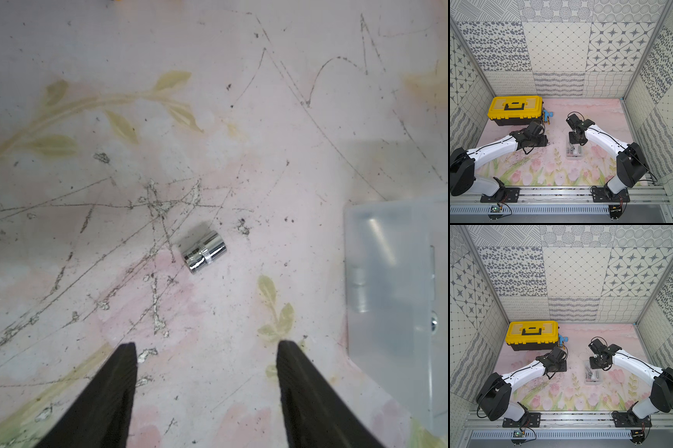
the loose socket @ <205, 252> axial distance ahead of gripper: 8.2 cm
lateral gap from the gripper to the loose socket @ <205, 252>: left by 0.1 cm
